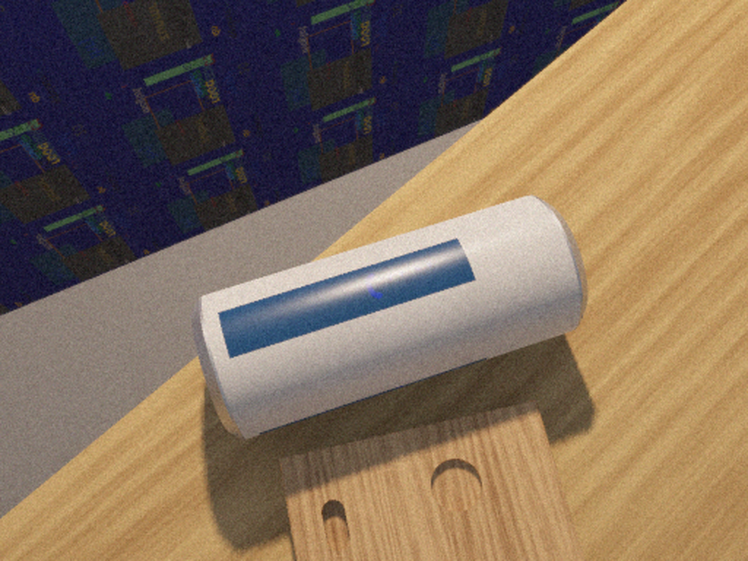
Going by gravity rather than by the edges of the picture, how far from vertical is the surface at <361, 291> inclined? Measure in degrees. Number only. 85
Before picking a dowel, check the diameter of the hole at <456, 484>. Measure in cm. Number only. 2
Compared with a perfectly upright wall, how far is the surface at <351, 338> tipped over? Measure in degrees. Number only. 64
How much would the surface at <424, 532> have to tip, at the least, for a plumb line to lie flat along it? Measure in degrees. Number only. 90
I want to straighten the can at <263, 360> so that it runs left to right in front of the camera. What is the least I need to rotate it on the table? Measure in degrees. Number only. 19
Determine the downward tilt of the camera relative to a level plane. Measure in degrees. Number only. 69
